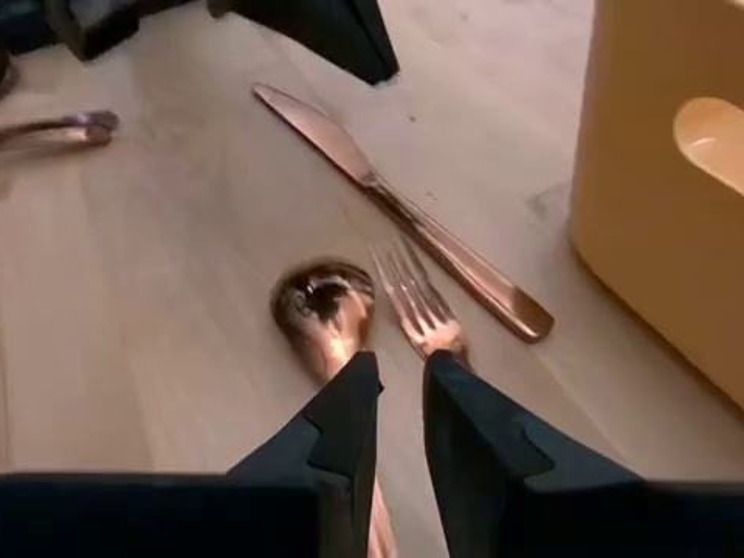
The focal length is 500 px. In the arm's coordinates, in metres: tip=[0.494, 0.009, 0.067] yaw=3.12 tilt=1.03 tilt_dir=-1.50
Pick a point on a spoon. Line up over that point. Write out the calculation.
Spoon: pixel (327, 315)
Spot straight below the gripper: (419, 473)
Offset right in the picture ≈ -0.032 m
Offset up in the picture ≈ 0.061 m
Picture right, in the arm's axes = (cos(yaw), sin(yaw)) = (cos(3.12), sin(3.12)) = (-1.000, 0.022)
Picture up, in the arm's axes = (-sin(yaw), cos(yaw)) = (-0.022, -1.000)
Move = offset right × picture right + offset up × picture up = -0.032 × (-1.000, 0.022) + 0.061 × (-0.022, -1.000) = (0.031, -0.062) m
New position = tip + move = (0.494, 0.009) + (0.031, -0.062) = (0.525, -0.053) m
Length of the move = √(0.031² + (-0.062)²) = 0.069 m
Already lined up (within 0.02 m)? 0.069 ≥ 0.02, so no
